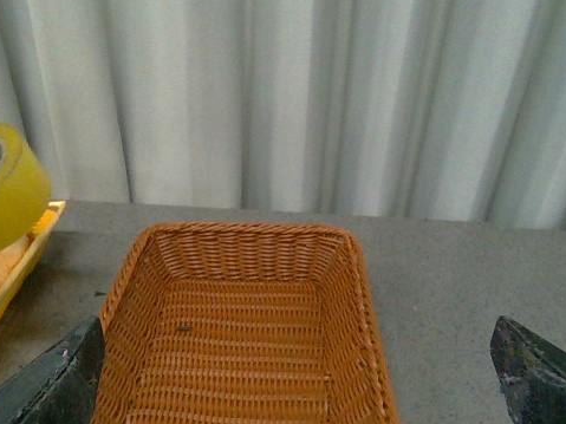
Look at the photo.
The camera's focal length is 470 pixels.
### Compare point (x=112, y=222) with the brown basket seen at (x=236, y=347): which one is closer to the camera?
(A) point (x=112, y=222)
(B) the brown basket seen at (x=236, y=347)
B

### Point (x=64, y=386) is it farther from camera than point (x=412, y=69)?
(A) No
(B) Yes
A

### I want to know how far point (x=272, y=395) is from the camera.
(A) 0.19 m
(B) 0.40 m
B

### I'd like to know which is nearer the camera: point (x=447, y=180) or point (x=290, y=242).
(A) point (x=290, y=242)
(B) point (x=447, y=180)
A

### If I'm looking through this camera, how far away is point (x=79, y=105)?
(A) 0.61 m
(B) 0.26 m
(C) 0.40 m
A

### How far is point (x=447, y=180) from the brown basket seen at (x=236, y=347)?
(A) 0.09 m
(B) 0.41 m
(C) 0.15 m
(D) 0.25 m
B

